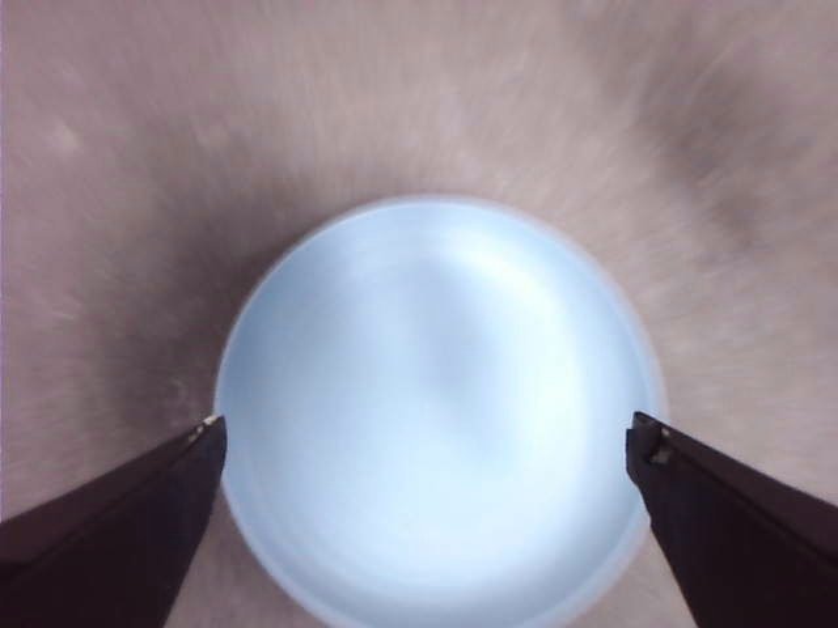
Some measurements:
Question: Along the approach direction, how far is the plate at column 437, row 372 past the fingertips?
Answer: 149 millimetres.

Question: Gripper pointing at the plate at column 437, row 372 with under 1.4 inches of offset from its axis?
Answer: No.

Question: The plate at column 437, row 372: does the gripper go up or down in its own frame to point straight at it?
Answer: Down.

